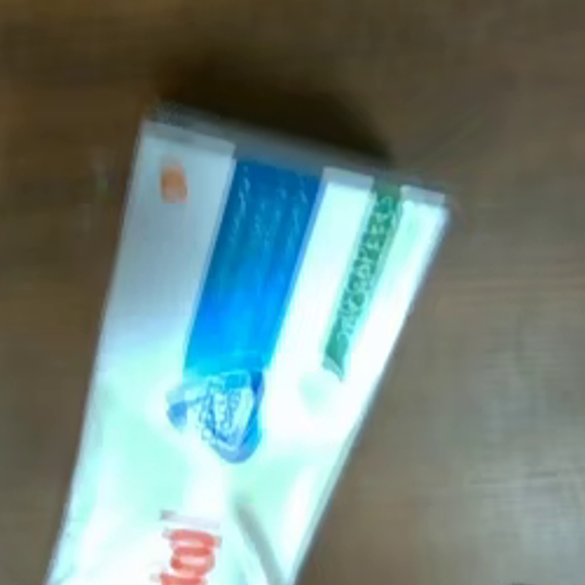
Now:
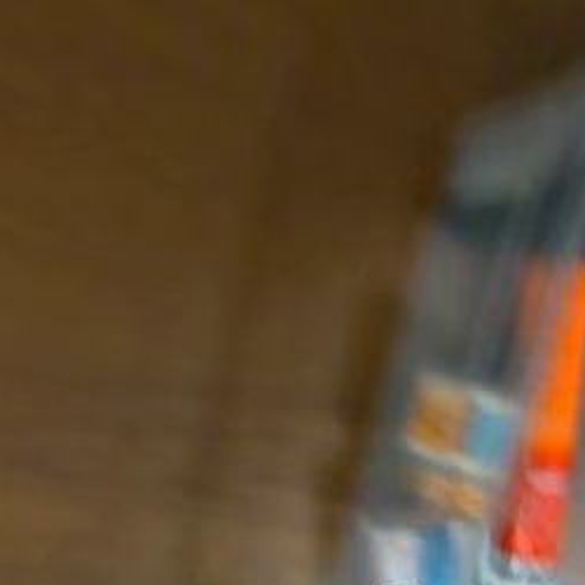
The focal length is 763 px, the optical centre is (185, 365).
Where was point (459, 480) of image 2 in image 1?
out of view
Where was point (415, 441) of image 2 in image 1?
out of view
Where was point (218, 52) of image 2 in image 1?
out of view
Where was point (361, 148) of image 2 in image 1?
out of view
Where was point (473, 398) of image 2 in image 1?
out of view
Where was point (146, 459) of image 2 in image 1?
out of view
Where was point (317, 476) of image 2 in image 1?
out of view
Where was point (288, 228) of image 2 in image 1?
out of view
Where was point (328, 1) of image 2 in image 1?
out of view
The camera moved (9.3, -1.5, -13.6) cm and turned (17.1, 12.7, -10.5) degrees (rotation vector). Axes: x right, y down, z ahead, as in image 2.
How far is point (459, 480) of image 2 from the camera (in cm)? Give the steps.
Same point in image 1: out of view, so can't triangulate
Depth by eye ≈ 28.9 cm
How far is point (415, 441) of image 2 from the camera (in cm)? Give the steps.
Same point in image 1: out of view, so can't triangulate
Depth by eye ≈ 31.3 cm
